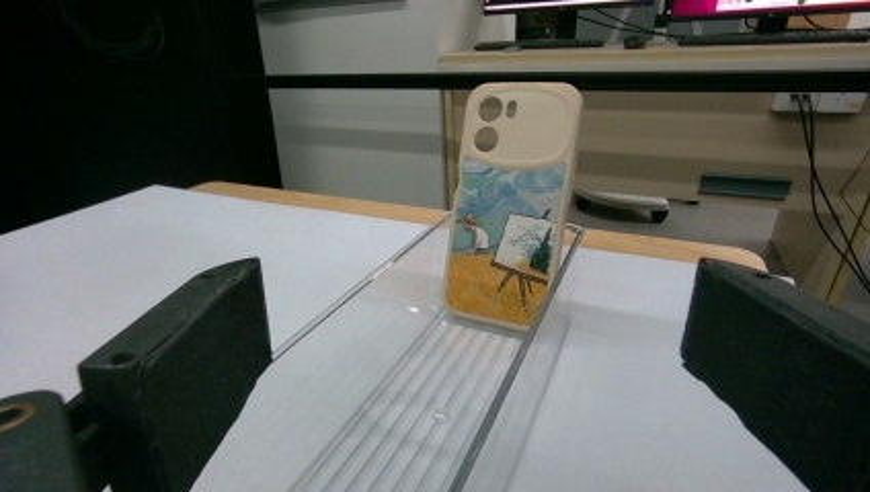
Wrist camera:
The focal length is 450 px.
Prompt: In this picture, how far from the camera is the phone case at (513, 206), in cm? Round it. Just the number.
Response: 30

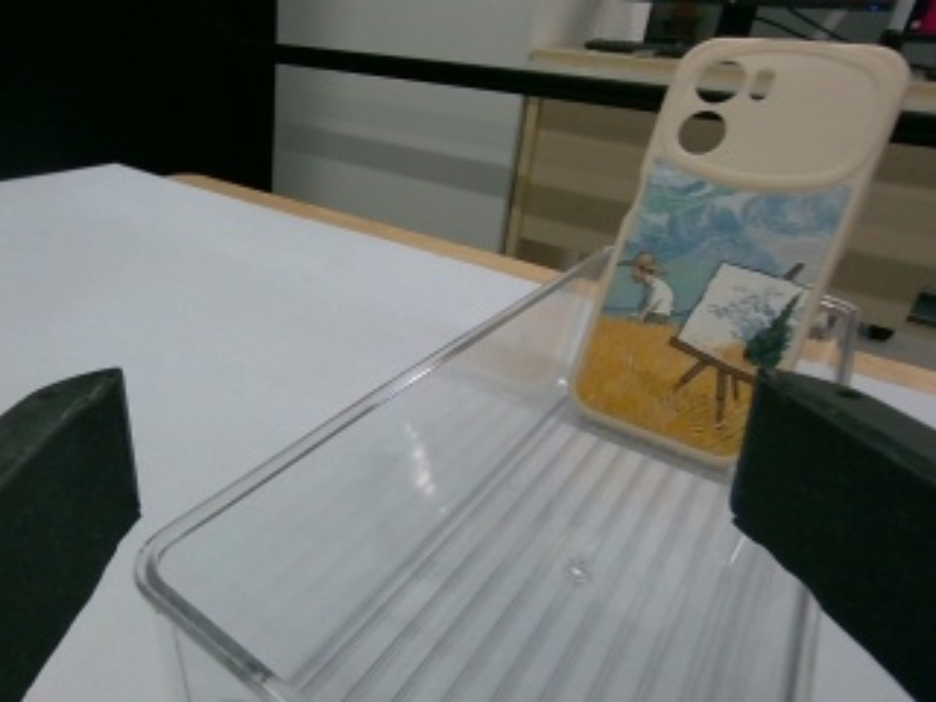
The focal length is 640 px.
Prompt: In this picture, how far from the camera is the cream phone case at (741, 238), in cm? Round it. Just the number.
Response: 25

